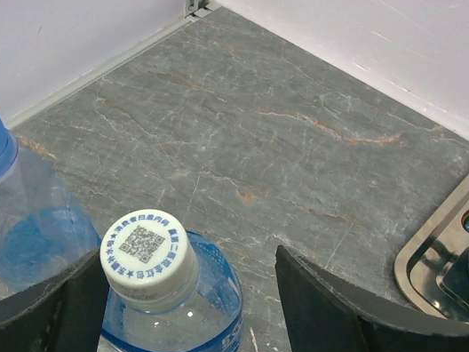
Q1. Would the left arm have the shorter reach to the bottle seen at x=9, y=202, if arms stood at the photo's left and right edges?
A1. Yes

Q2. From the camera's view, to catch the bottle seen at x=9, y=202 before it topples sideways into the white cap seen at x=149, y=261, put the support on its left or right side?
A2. Right

